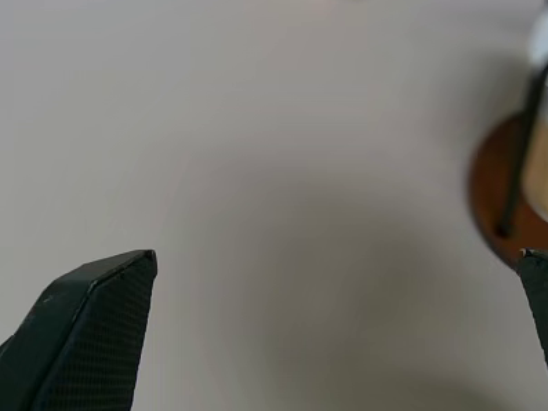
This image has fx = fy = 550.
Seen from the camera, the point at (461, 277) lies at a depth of 0.251 m.
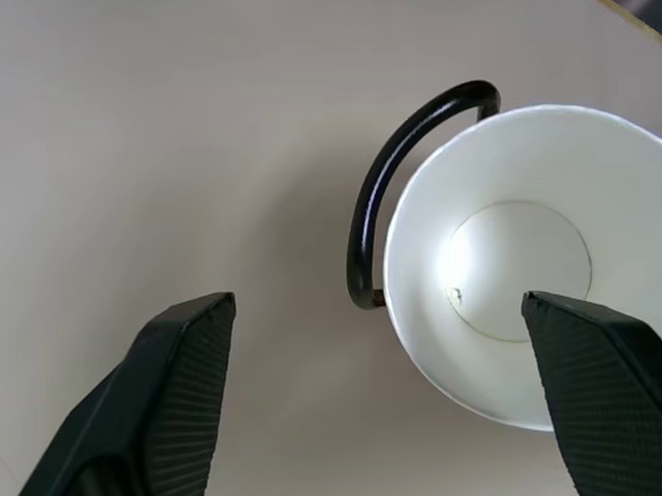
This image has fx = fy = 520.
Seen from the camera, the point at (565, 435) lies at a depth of 0.088 m.
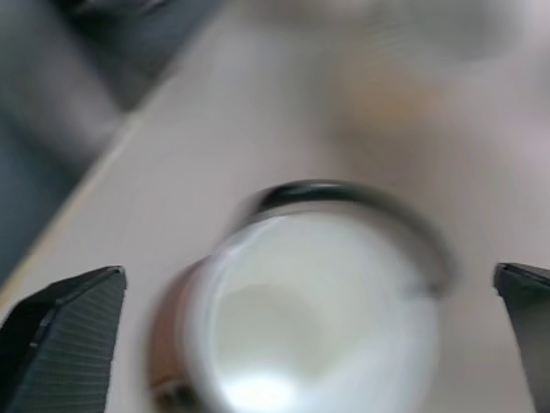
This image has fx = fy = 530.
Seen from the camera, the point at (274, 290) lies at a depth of 0.255 m.
